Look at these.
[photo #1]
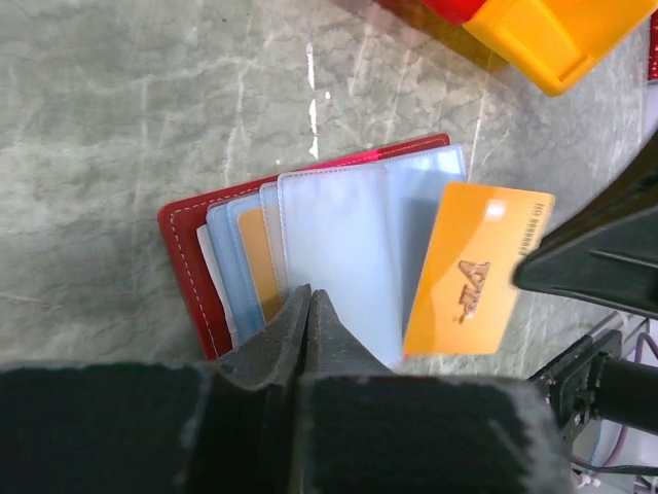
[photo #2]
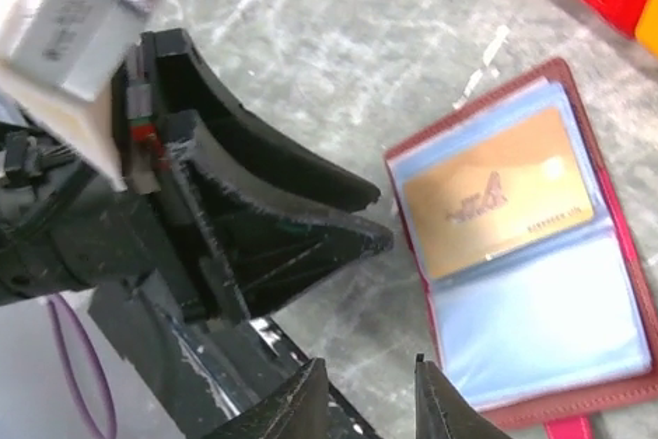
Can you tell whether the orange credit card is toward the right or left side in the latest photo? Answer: Right.
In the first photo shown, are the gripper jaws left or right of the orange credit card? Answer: Left.
